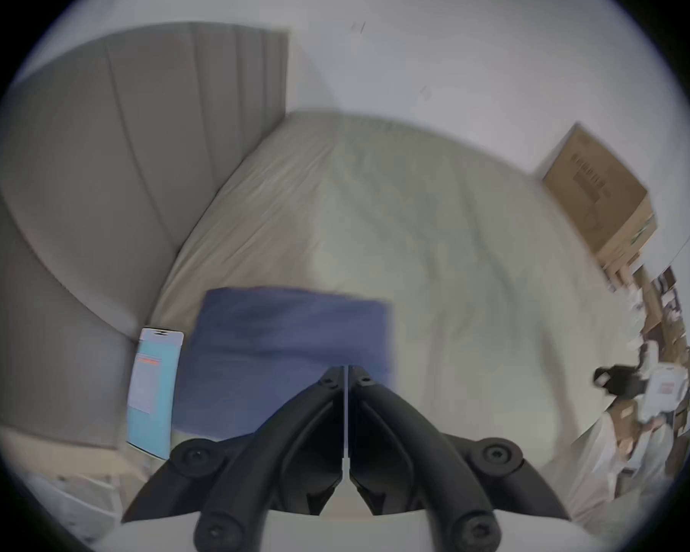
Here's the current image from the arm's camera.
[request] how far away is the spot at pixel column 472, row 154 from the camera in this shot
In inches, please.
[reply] Approximately 29.6 inches.
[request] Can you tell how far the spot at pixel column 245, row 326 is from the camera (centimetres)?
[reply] Approximately 24.6 centimetres.
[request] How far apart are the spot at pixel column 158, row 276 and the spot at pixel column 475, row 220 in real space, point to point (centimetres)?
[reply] Approximately 64.0 centimetres.
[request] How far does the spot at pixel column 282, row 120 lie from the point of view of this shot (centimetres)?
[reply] Approximately 67.4 centimetres.
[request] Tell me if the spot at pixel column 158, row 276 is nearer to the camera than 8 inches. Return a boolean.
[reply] False
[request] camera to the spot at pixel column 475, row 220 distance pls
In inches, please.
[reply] Approximately 17.5 inches.
